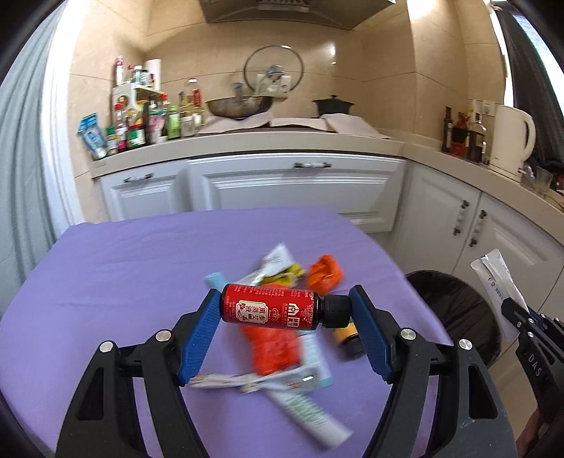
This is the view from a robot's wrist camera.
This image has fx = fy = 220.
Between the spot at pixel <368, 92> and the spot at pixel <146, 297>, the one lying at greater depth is the spot at pixel <368, 92>.
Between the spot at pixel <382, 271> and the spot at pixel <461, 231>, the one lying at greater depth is the spot at pixel <461, 231>.
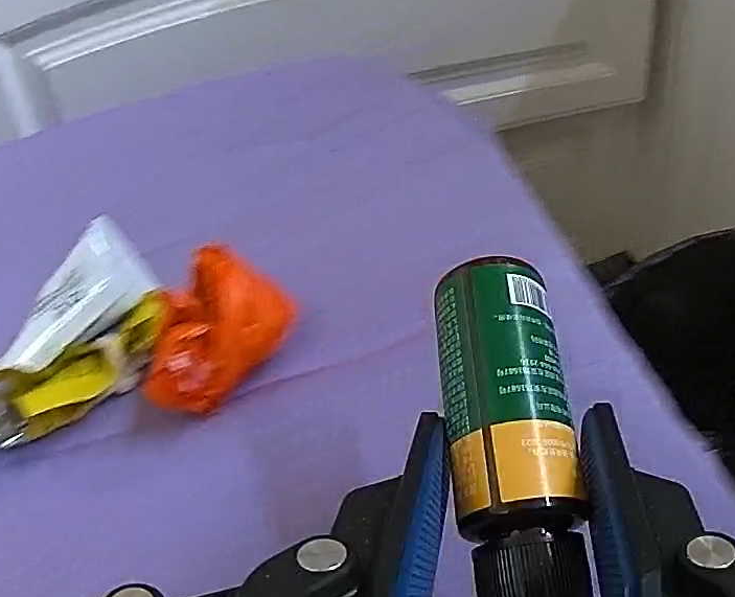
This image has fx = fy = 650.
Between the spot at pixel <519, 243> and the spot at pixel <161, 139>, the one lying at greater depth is the spot at pixel <161, 139>.
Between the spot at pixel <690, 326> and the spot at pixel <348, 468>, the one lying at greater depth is the spot at pixel <690, 326>.
